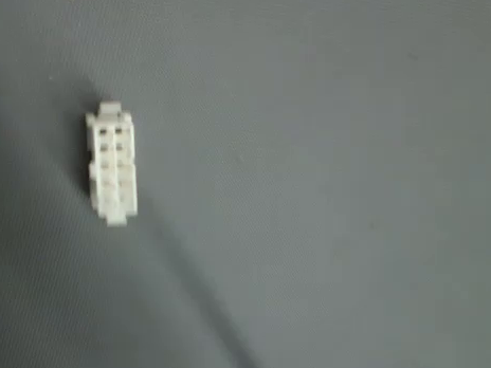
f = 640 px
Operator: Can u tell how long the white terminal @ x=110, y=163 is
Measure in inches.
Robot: 1.3 in
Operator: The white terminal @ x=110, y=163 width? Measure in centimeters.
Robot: 1.2 cm
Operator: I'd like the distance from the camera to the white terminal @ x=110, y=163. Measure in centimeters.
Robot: 16.5 cm
